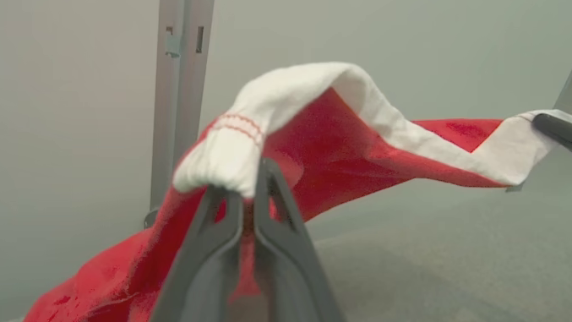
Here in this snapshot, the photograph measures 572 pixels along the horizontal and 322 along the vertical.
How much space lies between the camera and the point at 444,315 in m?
0.32

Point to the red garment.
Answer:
(99, 315)

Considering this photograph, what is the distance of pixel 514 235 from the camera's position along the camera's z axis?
1.494 ft

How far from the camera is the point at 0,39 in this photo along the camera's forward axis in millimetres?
319

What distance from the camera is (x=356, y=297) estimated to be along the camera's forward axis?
313 millimetres

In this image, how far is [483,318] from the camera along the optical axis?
0.33m

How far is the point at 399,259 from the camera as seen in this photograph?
377 millimetres
